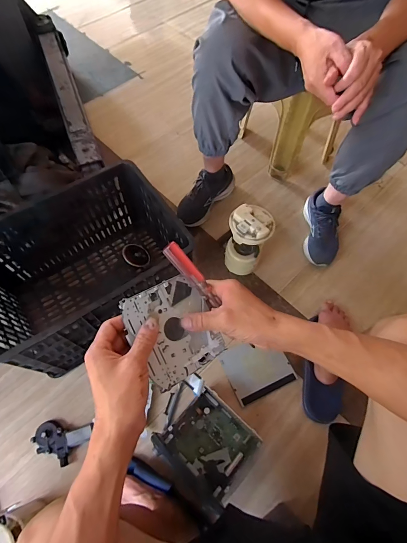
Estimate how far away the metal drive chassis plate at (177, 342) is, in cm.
39.7
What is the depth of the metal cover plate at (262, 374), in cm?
85.2
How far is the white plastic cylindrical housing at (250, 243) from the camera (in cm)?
87.6
